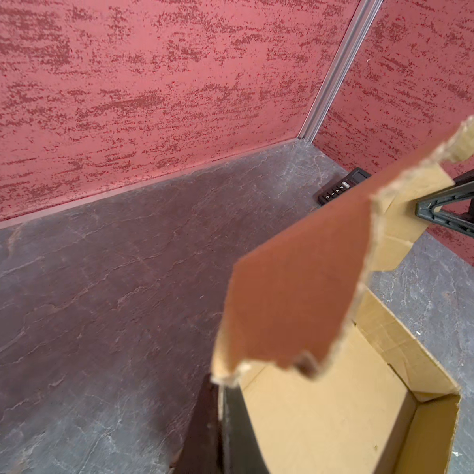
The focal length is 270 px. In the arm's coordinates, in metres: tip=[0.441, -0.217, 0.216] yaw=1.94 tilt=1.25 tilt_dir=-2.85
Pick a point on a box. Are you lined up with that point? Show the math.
Box: pixel (329, 395)
Spot straight below the gripper: (165, 466)
Gap right in the picture ≈ 0.167 m
Gap up in the picture ≈ 0.055 m
Picture right, in the arm's axes = (cos(yaw), sin(yaw)) = (cos(1.94), sin(1.94)) = (-0.361, 0.933)
Picture up, in the arm's axes = (-sin(yaw), cos(yaw)) = (-0.933, -0.361)
Move = gap right * picture right + gap up * picture up = 0.167 * (-0.361, 0.933) + 0.055 * (-0.933, -0.361) = (-0.112, 0.136) m
Target = tip + move = (0.441, -0.217) + (-0.112, 0.136) = (0.329, -0.081) m
Distance to move = sqrt((-0.112)^2 + 0.136^2) = 0.176 m
Lined up (within 0.02 m)? 0.176 >= 0.02, so no
